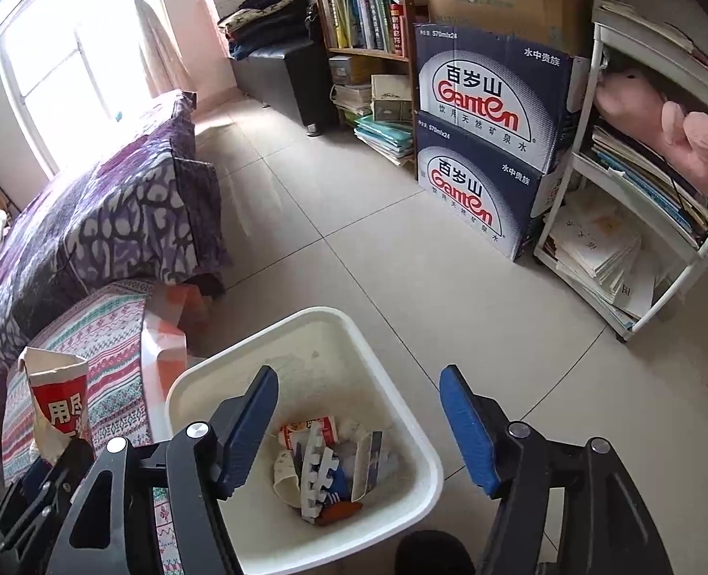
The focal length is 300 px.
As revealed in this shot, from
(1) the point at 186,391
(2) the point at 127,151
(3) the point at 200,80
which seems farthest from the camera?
(3) the point at 200,80

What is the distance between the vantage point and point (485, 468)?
65 millimetres

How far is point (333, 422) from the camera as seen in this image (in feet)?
1.437

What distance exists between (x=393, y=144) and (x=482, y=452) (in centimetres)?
81.9

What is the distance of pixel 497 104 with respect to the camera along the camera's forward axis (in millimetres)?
428

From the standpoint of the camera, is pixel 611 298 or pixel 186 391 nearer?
pixel 186 391

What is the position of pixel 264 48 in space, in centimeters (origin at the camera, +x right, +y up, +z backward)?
(-44.5, 118.2, -107.5)

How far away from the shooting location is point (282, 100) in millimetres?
1094

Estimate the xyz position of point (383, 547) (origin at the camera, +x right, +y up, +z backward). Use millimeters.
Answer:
(44, -412, -340)

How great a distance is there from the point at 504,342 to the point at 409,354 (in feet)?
0.617

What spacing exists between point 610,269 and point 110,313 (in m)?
0.908

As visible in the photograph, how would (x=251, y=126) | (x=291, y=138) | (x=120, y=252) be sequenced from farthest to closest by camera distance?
1. (x=251, y=126)
2. (x=291, y=138)
3. (x=120, y=252)

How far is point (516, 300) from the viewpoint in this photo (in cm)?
56.2

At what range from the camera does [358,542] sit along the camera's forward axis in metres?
0.168

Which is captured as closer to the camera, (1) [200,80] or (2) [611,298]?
(2) [611,298]

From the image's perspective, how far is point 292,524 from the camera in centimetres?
32.1

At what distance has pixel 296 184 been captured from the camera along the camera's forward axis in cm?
91.2

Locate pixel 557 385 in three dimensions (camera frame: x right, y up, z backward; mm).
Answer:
(382, -181, -445)

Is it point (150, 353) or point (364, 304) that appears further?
point (364, 304)

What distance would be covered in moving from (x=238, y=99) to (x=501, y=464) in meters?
2.453

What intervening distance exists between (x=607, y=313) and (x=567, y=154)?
0.330m

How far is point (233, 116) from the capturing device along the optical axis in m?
1.547

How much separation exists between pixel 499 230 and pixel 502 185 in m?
0.115
